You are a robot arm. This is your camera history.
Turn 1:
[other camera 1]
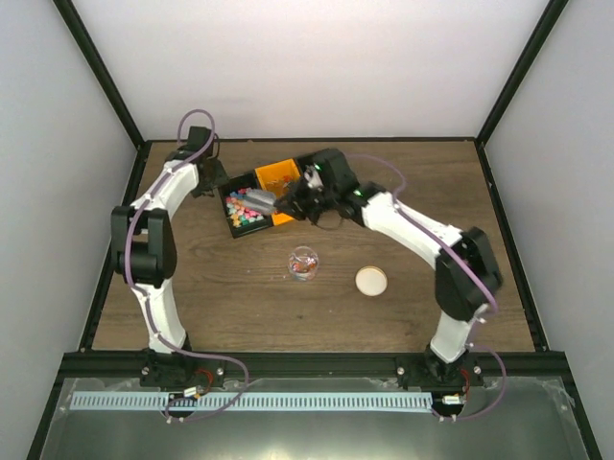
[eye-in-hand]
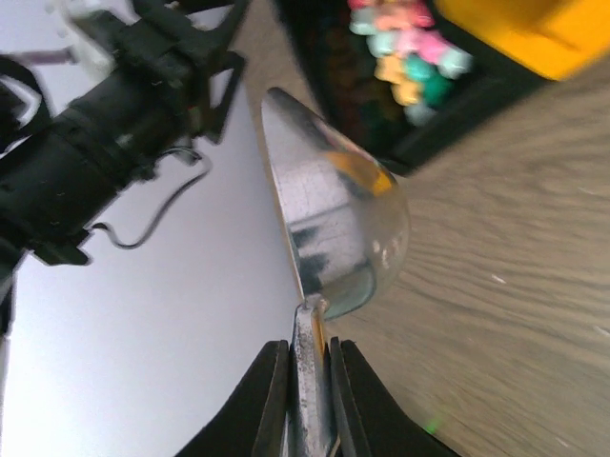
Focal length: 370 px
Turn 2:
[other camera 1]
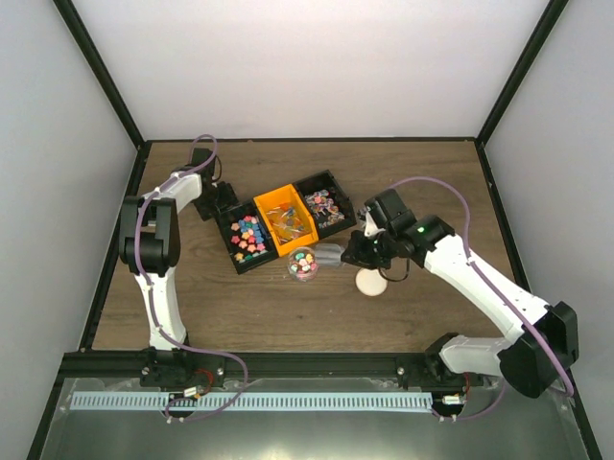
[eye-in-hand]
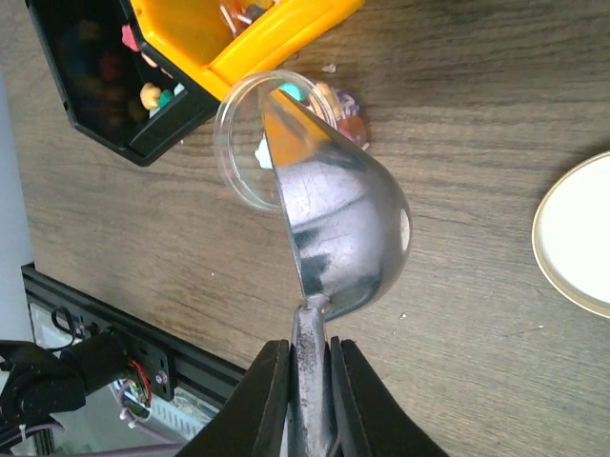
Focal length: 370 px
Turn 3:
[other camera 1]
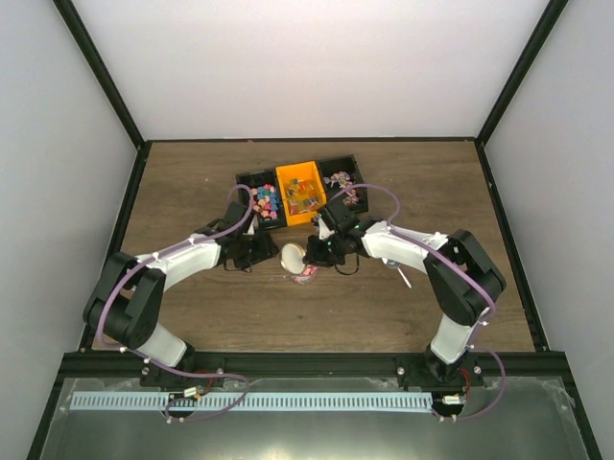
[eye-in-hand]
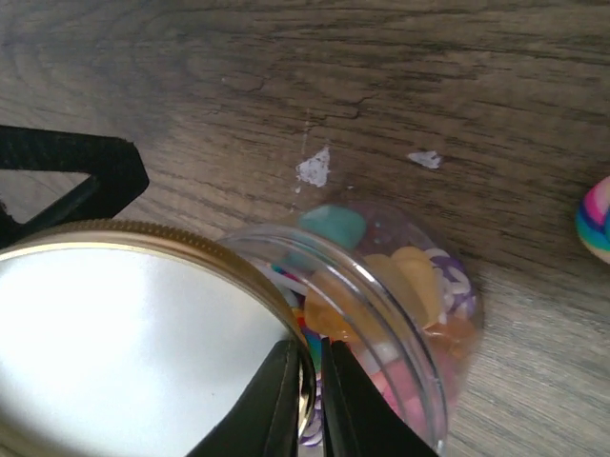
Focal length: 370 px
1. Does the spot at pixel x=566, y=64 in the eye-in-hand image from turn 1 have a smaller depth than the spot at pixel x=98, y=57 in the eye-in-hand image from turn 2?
yes
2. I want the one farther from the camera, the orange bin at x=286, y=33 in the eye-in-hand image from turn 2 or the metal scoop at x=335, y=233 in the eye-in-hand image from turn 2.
the orange bin
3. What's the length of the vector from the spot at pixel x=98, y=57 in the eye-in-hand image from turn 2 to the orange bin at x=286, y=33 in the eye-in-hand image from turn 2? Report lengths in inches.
8.2 inches
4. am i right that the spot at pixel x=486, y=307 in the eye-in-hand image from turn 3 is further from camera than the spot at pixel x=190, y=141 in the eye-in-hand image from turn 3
no
